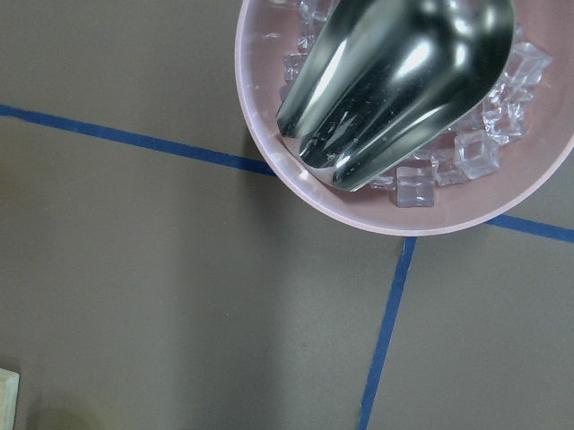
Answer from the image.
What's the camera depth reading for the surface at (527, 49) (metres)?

0.267

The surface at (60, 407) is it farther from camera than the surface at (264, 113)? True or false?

true

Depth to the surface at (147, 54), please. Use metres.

0.338

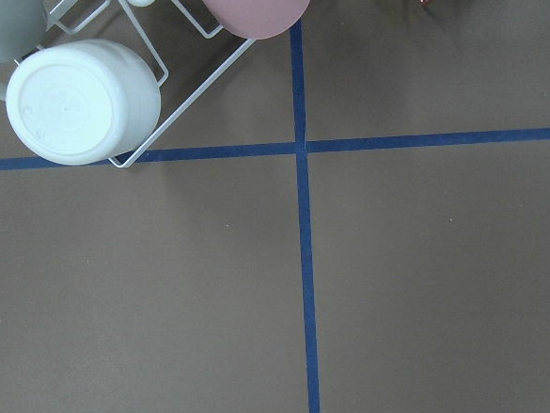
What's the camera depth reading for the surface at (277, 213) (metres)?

0.377

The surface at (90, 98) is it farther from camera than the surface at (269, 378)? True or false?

false

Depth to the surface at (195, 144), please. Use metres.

0.372

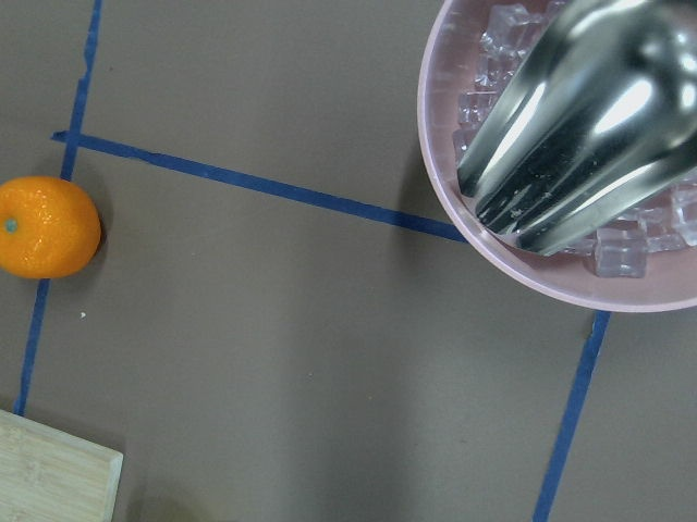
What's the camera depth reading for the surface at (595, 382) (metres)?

0.337

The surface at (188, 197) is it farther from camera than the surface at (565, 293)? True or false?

true

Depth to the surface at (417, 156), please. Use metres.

0.347

